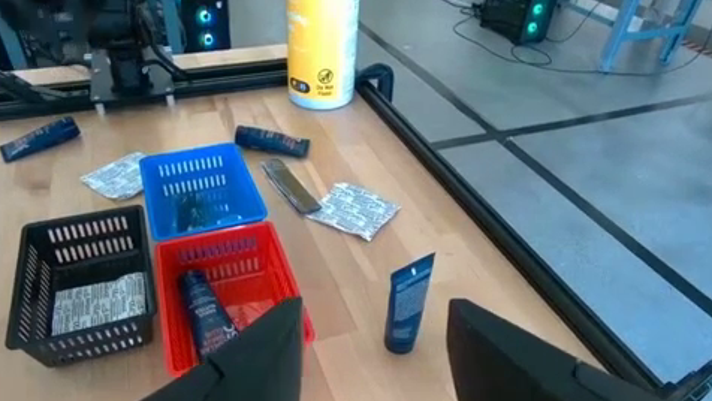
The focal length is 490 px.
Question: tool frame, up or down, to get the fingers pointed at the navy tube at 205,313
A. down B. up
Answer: A

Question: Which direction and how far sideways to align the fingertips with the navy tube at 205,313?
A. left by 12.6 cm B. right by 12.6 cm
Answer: A

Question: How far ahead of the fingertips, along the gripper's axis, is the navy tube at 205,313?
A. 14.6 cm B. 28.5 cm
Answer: B

